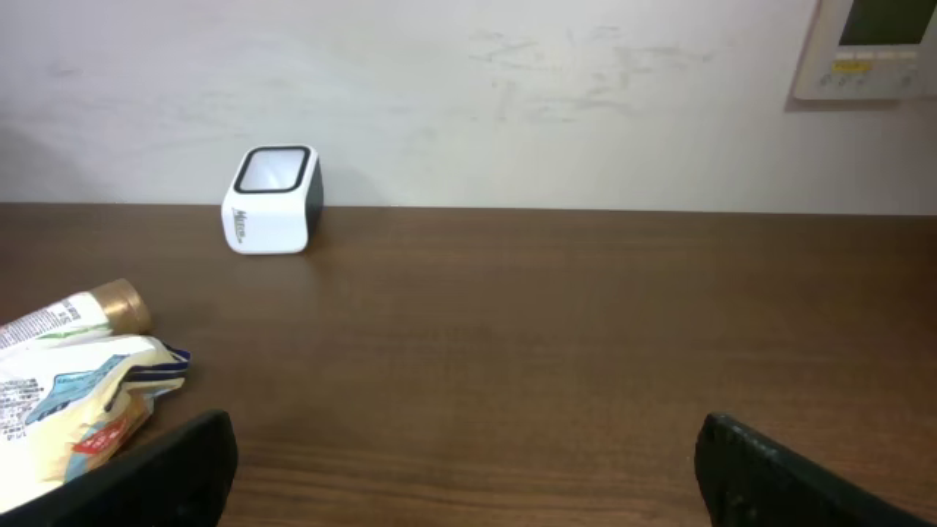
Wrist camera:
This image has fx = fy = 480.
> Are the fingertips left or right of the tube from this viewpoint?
Right.
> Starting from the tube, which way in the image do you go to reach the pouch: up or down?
Down.
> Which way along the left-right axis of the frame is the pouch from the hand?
Left.
